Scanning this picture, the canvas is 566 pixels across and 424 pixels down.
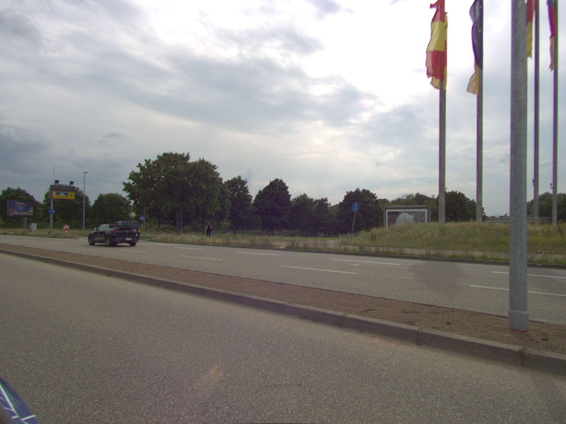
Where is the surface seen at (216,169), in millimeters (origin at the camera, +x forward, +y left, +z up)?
(57107, 10837, 6734)

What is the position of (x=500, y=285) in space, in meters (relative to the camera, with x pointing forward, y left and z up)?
(8.55, -5.24, -1.72)

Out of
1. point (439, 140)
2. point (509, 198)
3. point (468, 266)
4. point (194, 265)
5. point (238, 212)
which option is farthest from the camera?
point (238, 212)

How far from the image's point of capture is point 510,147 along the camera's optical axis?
4082 mm

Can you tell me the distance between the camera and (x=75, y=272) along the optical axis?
10.4m

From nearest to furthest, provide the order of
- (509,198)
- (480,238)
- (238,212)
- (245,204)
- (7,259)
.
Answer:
(509,198)
(7,259)
(480,238)
(238,212)
(245,204)

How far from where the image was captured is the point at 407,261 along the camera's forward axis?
15.5m

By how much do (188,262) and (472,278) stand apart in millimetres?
9872

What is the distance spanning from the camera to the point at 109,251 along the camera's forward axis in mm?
20469

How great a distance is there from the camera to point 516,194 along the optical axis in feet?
13.3

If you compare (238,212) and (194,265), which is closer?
(194,265)

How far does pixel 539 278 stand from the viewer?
399 inches

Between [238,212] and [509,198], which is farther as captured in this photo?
[238,212]

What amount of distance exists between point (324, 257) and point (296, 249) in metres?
3.81

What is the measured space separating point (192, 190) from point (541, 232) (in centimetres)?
4686

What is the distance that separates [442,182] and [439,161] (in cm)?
170

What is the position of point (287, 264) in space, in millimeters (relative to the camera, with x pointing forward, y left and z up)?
(13790, -145, -1979)

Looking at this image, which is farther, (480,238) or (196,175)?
(196,175)

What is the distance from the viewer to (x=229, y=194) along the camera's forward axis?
213ft

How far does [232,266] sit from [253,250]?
1042 centimetres

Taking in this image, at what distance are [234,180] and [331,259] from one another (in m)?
59.2

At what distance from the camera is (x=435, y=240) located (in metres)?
24.3

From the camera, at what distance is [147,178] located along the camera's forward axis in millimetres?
49450
